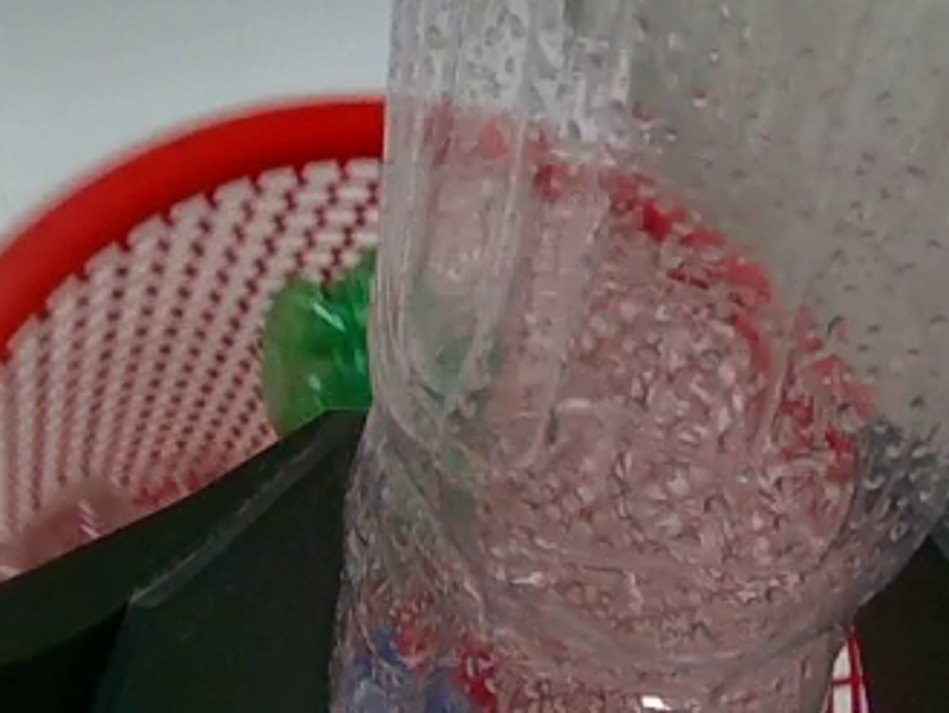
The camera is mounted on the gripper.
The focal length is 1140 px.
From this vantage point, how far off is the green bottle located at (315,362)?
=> Around 31.1 cm.
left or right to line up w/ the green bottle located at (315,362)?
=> Left.
